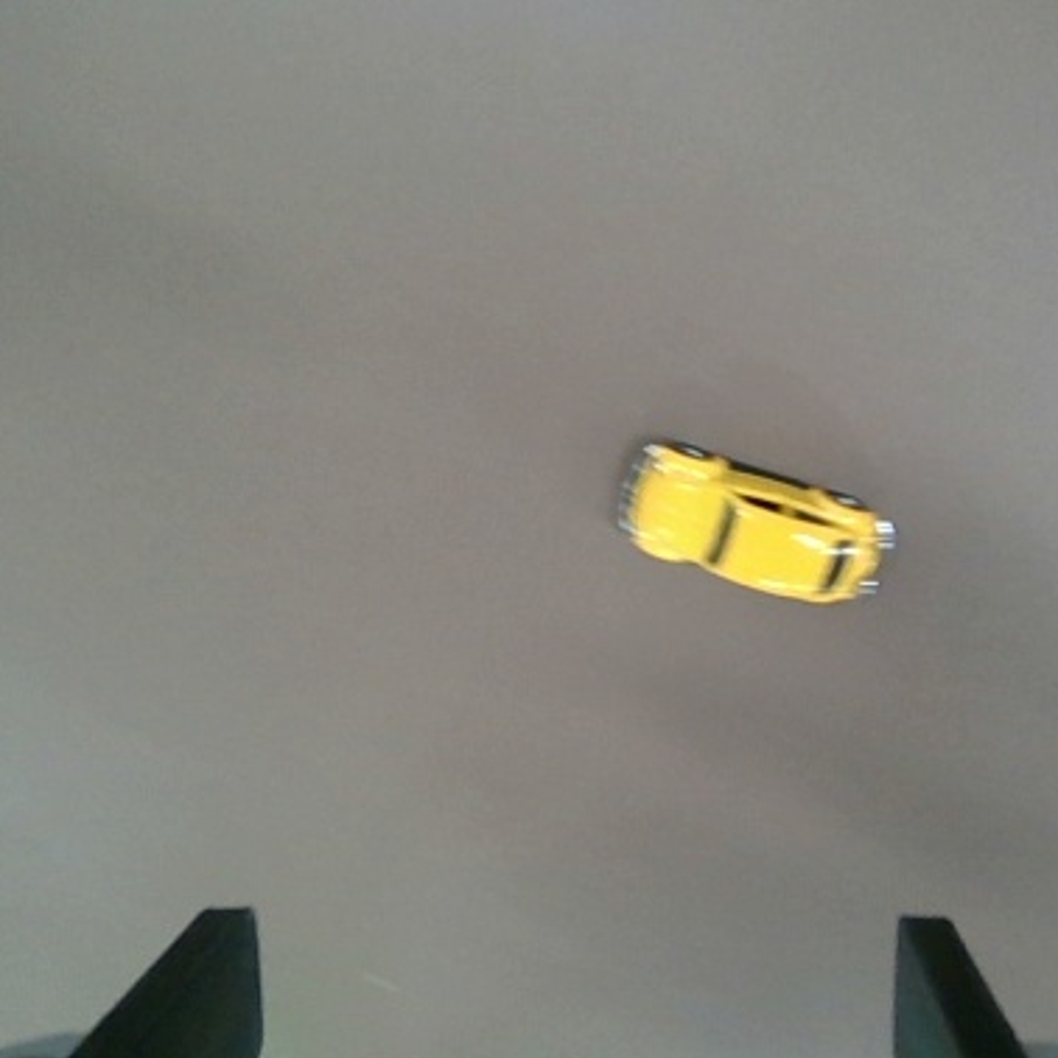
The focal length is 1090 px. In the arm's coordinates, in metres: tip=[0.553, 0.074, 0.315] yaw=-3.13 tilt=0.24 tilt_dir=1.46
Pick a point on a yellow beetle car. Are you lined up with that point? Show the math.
Yellow beetle car: at (773, 533)
Spot straight below the gripper: (647, 430)
Offset right in the picture ~ 0.051 m
Offset up in the picture ~ -0.034 m
Picture right, in the arm's axes = (cos(yaw), sin(yaw)) = (cos(-3.13), sin(-3.13)) = (-1.000, -0.012)
Picture up, in the arm's axes = (-sin(yaw), cos(yaw)) = (0.012, -1.000)
Move = offset right * picture right + offset up * picture up = 0.051 * (-1.000, -0.012) + (-0.034) * (0.012, -1.000) = (-0.051, 0.033) m
Target = tip + move = (0.553, 0.074) + (-0.051, 0.033) = (0.502, 0.107) m
Length of the move = sqrt((-0.051)**2 + 0.033**2) = 0.061 m
Lined up (within 0.02 m)? 0.061 >= 0.02, so no
